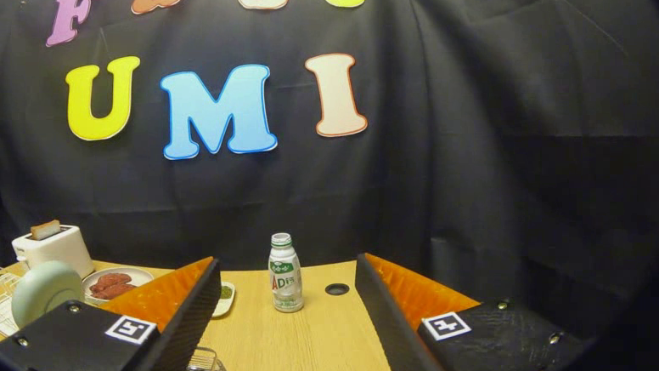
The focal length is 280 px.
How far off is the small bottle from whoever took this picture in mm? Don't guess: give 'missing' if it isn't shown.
Its depth is about 481 millimetres.
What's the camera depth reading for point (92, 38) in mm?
It's 563 millimetres away.
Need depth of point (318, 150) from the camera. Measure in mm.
820 millimetres from the camera.
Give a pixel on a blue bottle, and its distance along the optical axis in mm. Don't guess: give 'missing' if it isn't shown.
missing
